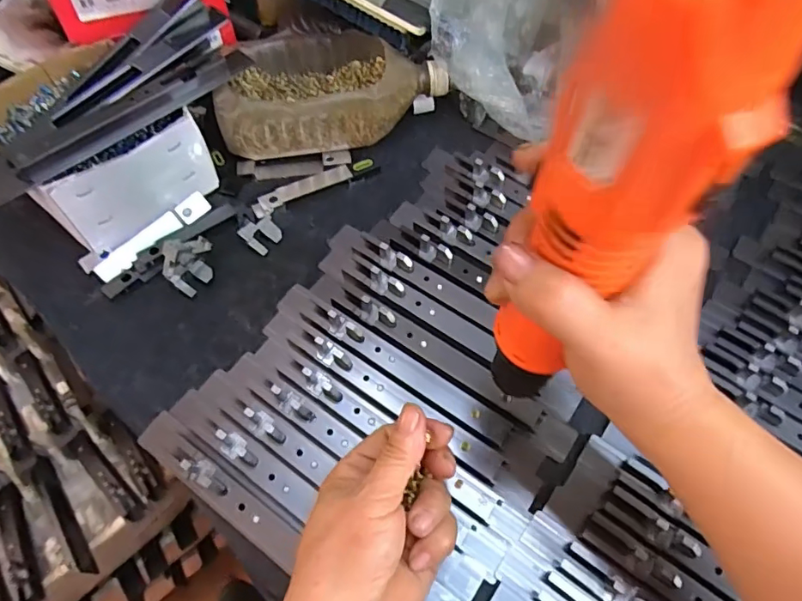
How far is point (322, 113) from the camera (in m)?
0.457
